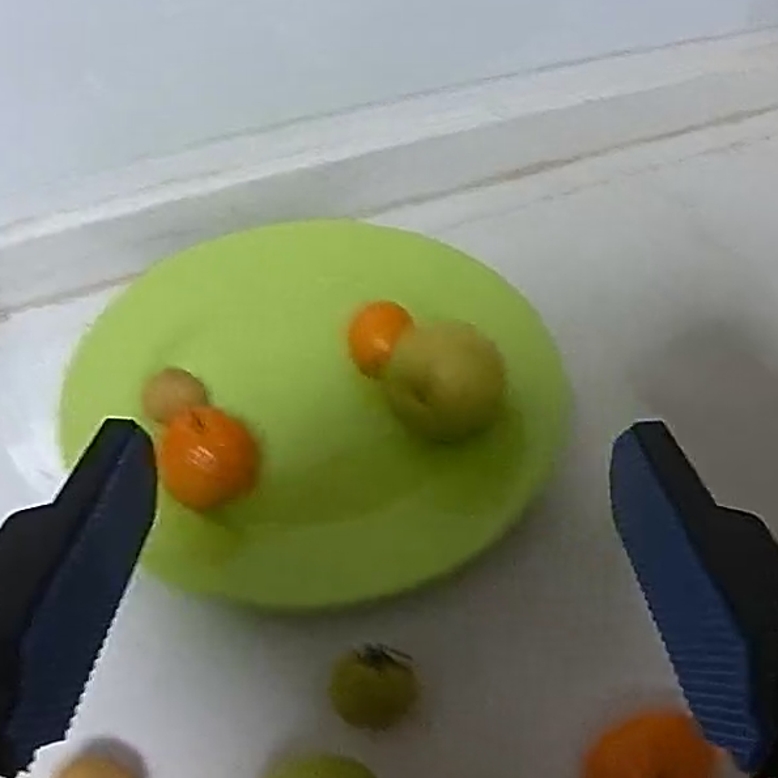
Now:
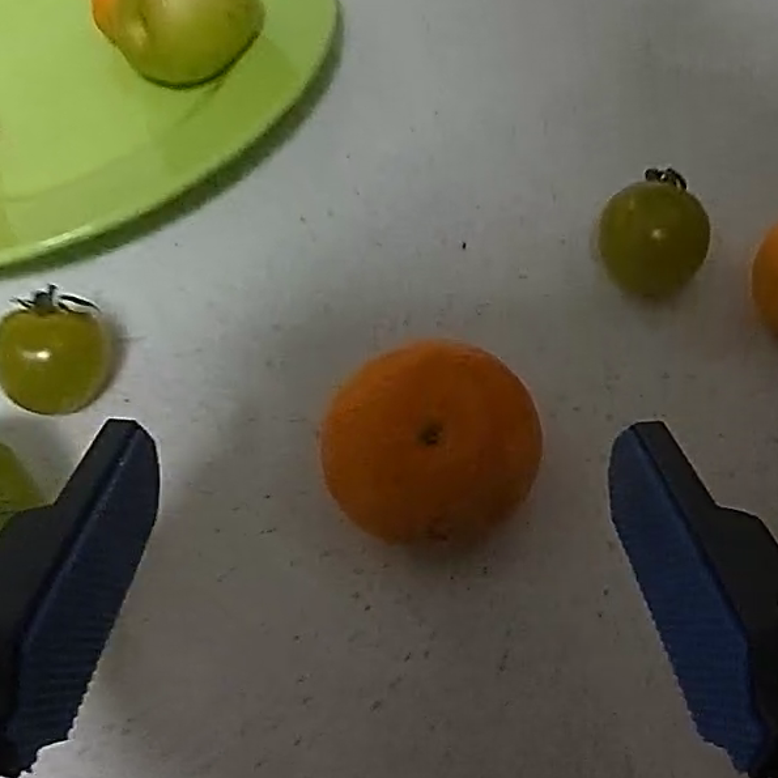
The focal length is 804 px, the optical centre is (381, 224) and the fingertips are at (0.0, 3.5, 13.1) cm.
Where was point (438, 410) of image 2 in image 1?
[669, 764]
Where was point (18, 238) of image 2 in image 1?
[315, 580]
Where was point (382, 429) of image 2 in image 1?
[631, 775]
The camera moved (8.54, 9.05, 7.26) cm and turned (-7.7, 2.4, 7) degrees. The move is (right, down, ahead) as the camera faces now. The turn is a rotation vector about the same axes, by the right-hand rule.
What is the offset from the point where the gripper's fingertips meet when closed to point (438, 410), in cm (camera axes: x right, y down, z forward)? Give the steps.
Match in image 1: (669, 764)
Lens distortion: too large to triangulate
Estimated depth ≈ 14.2 cm
Right of the camera = (x − centre x) × depth / focal length = (438 − 381) × 14.2 / 804 = 1.0 cm
Down from the camera = (y − centre y) × depth / focal length = (410 − 224) × 14.2 / 804 = 3.3 cm
Offset = (right, down, depth) − fingertips = (1.0, 3.3, 14.2) − (0.0, 3.5, 13.1) = (1.0, -0.2, 1.1) cm
Between the fingers? maybe
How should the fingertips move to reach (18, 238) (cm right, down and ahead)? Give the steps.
Match in image 1: (315, 580)
Lens distortion: too large to triangulate
Estimated depth ≈ 20.7 cm
Right of the camera ≈ -10.1 cm
Down from the camera ≈ 0.4 cm
Offset = (right, down, depth) − fingertips = (-10.1, 0.4, 20.7) − (0.0, 3.5, 13.1) = (-10.1, -3.1, 7.6) cm
Between the fingers? no
